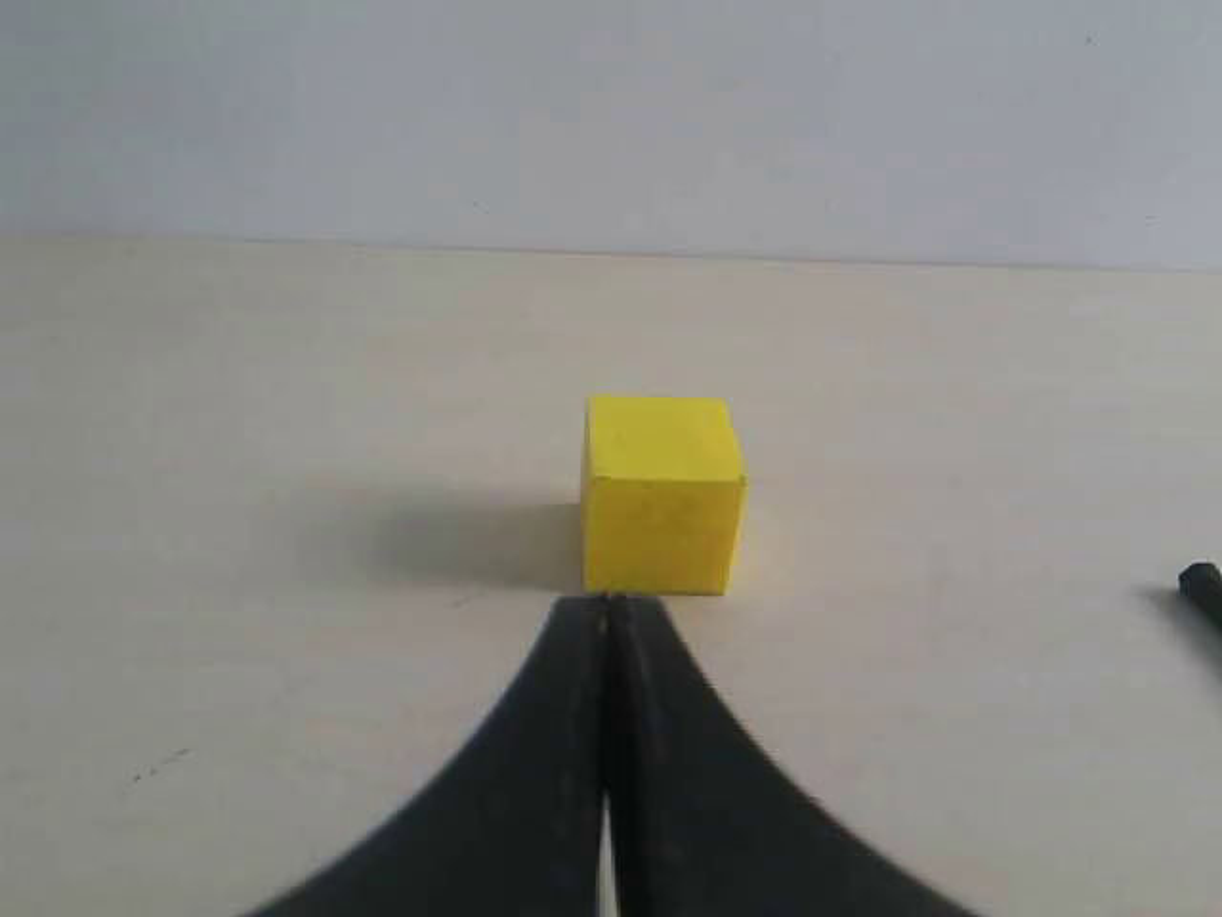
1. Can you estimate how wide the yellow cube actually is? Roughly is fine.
Around 6 centimetres.
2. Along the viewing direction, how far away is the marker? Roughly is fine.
Around 40 centimetres.
